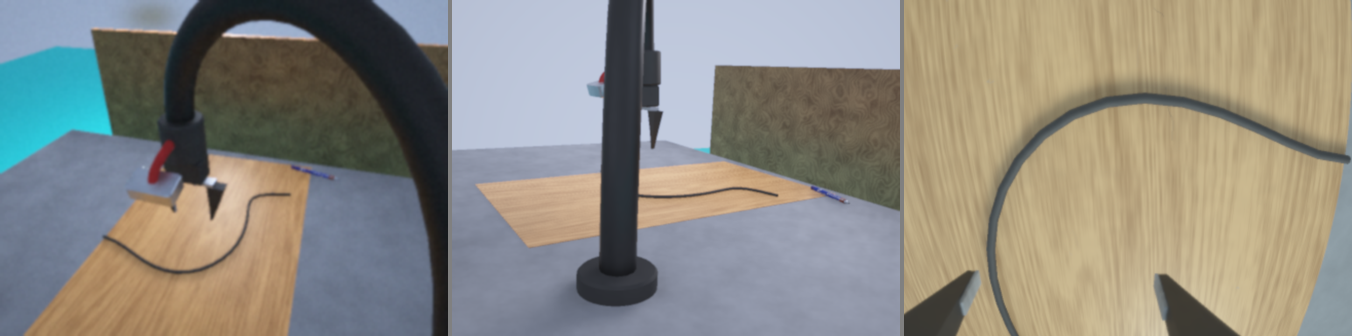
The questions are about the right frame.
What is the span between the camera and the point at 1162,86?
0.185m

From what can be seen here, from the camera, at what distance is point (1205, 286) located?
0.235m

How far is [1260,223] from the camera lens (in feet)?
0.724

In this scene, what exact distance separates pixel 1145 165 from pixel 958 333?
0.712ft

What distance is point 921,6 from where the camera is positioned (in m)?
0.156

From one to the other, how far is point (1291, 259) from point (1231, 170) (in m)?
0.100

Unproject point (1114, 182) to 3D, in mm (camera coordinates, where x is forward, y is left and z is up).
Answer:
(202, 8, -9)

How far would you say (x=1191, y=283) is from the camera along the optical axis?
0.233 meters

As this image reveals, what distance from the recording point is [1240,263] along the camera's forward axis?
0.231m

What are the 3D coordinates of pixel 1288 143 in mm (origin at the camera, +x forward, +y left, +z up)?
(196, -102, 14)

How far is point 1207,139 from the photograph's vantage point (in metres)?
0.197

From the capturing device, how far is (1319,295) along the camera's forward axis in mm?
255

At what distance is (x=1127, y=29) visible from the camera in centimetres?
17.3

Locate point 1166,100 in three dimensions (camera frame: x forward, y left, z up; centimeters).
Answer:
(18.1, -2.2, 3.7)
